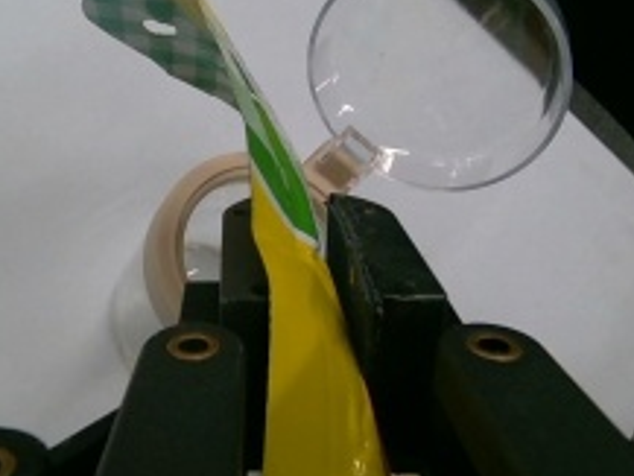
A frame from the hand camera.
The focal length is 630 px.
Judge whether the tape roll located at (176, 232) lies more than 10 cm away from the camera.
yes
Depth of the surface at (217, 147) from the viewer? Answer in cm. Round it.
33
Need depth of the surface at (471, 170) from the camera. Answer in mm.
212
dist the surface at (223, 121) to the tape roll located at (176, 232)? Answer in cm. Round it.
15
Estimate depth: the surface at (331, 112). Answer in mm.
220
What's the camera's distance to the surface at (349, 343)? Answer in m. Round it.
0.09
